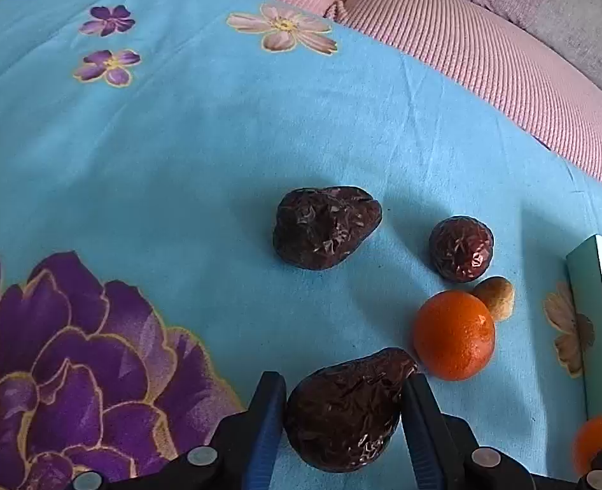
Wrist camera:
### I'd like to know the distance between the wrinkled date at (342, 417) and the spot at pixel (122, 345). (in inches)
3.1 inches

### How far apart are the spot at pixel (291, 489) and the spot at pixel (504, 366) in real space, point to point? (in inches)
4.7 inches

### Distance between the spot at pixel (133, 446) and the spot at pixel (559, 456) please
(in inches)
7.8 inches

